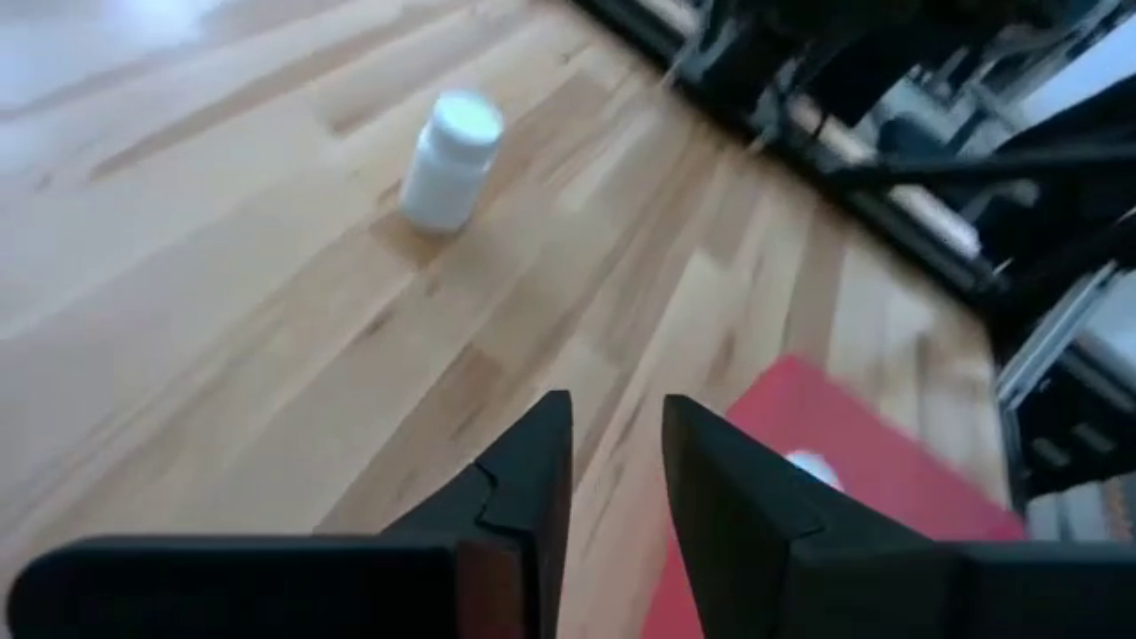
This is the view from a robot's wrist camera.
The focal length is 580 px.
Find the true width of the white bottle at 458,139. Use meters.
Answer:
0.038
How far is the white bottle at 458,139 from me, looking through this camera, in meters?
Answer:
0.280
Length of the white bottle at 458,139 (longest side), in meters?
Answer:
0.080
